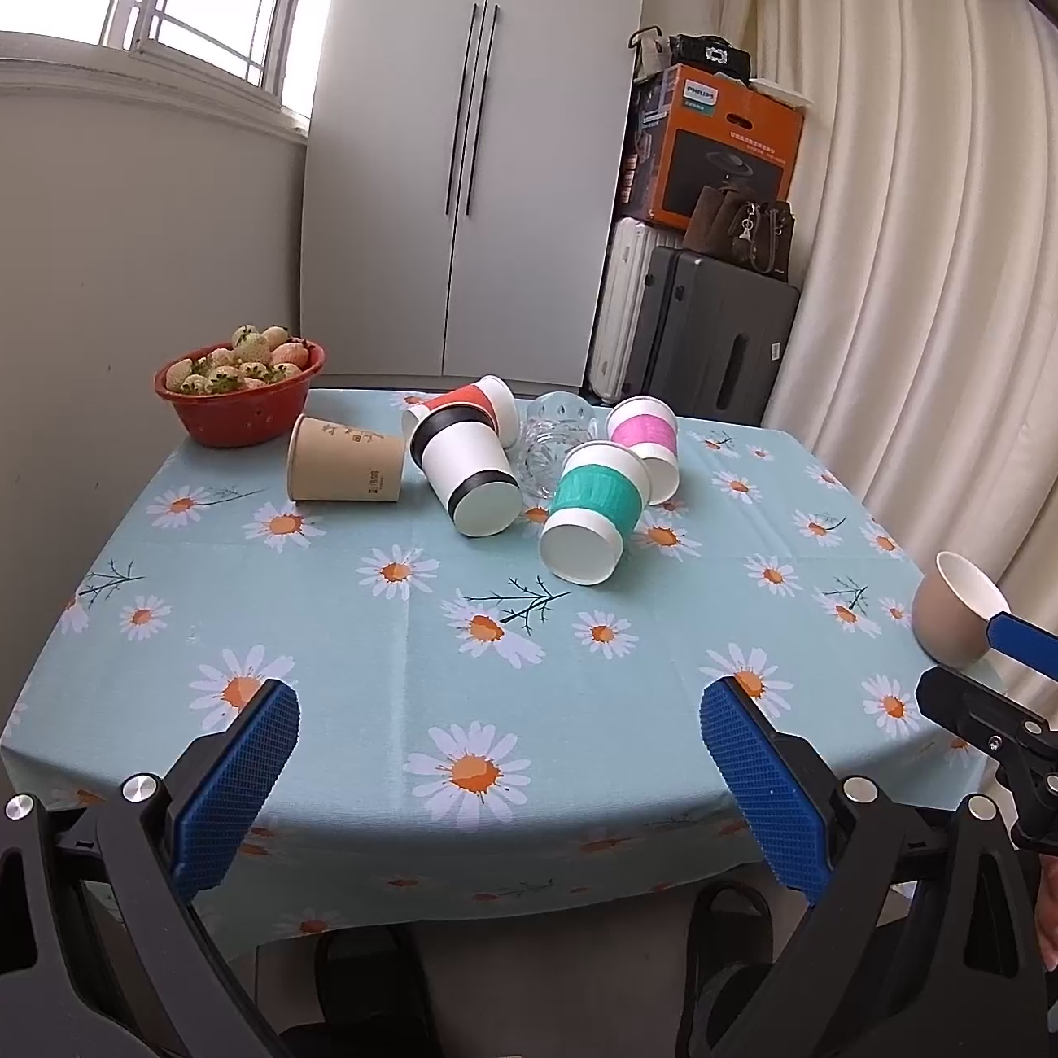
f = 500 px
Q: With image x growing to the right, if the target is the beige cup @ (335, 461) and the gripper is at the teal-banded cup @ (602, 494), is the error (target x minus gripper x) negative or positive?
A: Negative
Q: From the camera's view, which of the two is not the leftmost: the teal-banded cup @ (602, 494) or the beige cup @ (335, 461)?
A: The teal-banded cup
